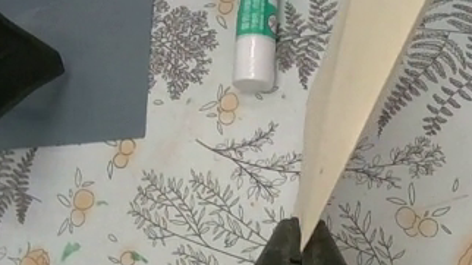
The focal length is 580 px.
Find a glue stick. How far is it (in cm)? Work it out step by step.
Location: (257, 3)
Edges: (237, 7), (279, 10)
Size in pixels = √((279 − 237)² + (10 − 7)²) = 42 px
Actual size ≈ 2.0 cm
Distance = focal length × actual size ÷ size in pixels = 580 × 2.0 ÷ 42 = 27.6 cm
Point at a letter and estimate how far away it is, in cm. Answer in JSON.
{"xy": [370, 21], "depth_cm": 11.5}
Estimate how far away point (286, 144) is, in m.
0.275
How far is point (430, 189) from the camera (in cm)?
25.1
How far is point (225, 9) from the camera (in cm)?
30.1
